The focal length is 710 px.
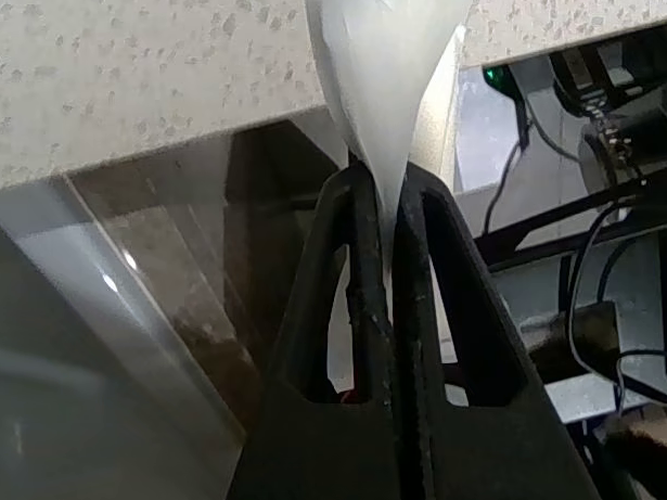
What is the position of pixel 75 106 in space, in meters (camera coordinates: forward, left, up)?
(0.250, 0.093, 0.052)

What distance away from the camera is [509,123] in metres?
1.146

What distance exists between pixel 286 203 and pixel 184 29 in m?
1.276

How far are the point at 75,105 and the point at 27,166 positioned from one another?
3.7 centimetres

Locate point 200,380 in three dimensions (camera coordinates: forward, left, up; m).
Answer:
(0.846, 0.158, -0.154)

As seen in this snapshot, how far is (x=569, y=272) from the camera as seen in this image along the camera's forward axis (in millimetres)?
380

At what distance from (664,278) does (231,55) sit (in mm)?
267

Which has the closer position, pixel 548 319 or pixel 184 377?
pixel 548 319

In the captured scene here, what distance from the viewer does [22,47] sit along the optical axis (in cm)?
22.9

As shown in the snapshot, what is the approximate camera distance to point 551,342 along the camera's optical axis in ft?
1.340

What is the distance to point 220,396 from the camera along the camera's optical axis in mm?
890

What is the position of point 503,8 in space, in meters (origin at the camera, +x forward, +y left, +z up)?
(0.240, -0.059, 0.084)

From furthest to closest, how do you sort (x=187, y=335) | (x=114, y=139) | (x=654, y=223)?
(x=187, y=335)
(x=654, y=223)
(x=114, y=139)

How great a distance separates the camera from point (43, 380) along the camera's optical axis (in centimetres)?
136.6

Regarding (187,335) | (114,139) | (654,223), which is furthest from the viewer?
(187,335)

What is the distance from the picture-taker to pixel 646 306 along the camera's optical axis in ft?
1.288

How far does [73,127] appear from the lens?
0.257 metres

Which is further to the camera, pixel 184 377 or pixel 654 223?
pixel 184 377

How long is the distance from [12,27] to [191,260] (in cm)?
49.3

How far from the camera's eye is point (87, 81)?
0.242m

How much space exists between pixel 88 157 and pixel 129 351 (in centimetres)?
53.9

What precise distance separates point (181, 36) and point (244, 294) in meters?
0.689

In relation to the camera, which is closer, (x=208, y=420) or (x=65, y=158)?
(x=65, y=158)
